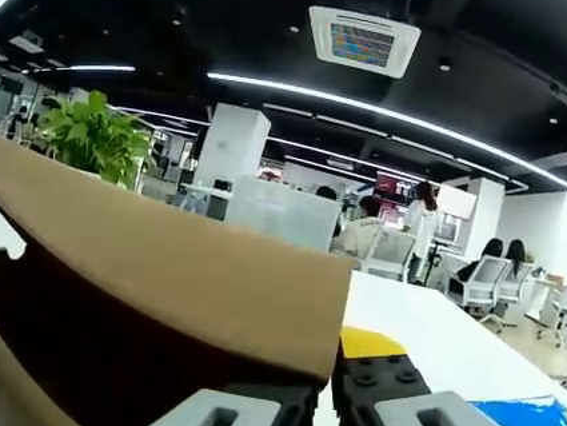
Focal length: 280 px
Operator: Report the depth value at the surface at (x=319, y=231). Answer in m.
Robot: 1.14 metres
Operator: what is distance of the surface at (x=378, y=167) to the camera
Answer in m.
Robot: 4.76 metres
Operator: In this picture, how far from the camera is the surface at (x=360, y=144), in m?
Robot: 4.83 metres
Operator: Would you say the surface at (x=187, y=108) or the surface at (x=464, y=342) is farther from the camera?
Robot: the surface at (x=187, y=108)
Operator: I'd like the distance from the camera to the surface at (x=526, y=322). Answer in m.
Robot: 3.03 metres
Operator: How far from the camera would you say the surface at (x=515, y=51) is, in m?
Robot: 1.56 metres
